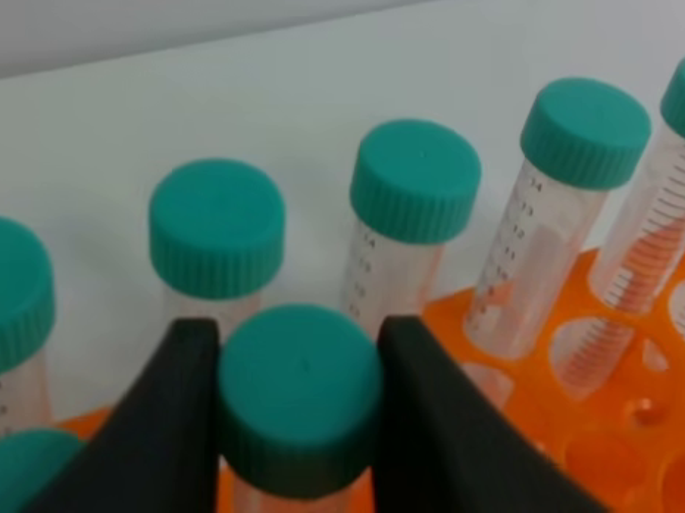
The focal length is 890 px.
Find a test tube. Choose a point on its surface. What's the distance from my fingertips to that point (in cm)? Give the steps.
Where the fingertips would meet: pixel (299, 382), depth ≈ 12.4 cm
Test tube: pixel (215, 210), depth ≈ 13.5 cm
Ahead = object depth − fingertip depth = 13.5 − 12.4 = 1.1 cm
Right of the fingertips ≈ -1.2 cm
Down from the fingertips ≈ -2.3 cm
Distance = √(ahead² + right² + down²) = √(1.1² + (-1.2)² + (-2.3)²) = 2.8 cm
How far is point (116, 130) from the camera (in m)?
0.348
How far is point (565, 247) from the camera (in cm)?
18.3
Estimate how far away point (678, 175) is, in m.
0.188
